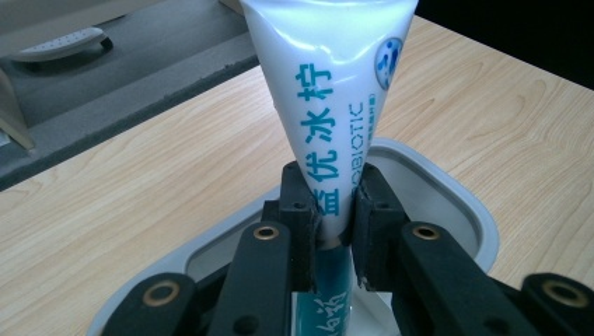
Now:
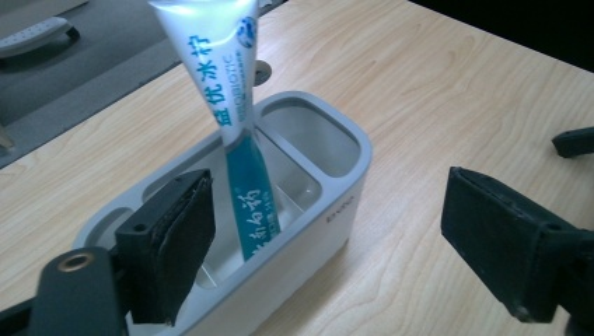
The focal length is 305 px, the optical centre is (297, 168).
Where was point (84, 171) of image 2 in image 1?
[105, 196]
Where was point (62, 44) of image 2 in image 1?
[95, 52]
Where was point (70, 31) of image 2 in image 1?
[104, 41]
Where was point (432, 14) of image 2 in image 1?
[494, 53]
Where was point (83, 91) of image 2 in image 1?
[108, 100]
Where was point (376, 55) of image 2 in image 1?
[435, 93]
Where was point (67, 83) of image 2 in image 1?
[95, 90]
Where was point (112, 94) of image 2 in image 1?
[137, 105]
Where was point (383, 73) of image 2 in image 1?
[444, 113]
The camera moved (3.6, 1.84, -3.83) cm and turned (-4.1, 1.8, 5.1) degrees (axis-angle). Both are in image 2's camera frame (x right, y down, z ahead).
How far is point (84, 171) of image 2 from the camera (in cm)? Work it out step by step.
In image 1: (105, 196)
Lens distortion: small
Without the rotation = (105, 196) rotated by (4.1, -1.8, -5.1) degrees = (95, 192)
Shift in y = 192 − 171 = 21 px
Pixels from centre = 192 − 168 = 24 px
Depth = (focal length × move down − pixels from centre × move ahead) ÷ shift = (305 × 1.84 − 24 × (-3.83)) ÷ 21 = (561.2 − (-91.92)) ÷ 21 = 653.12 ÷ 21 = 31.1 cm
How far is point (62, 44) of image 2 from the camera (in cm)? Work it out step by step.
In image 1: (95, 52)
Lens distortion: small
Without the rotation = (95, 52) rotated by (4.1, -1.8, -5.1) degrees = (64, 43)
Shift in x = 64 − 62 = 2 px, too small to triangulate
Depth by eye ≈ 148.0 cm
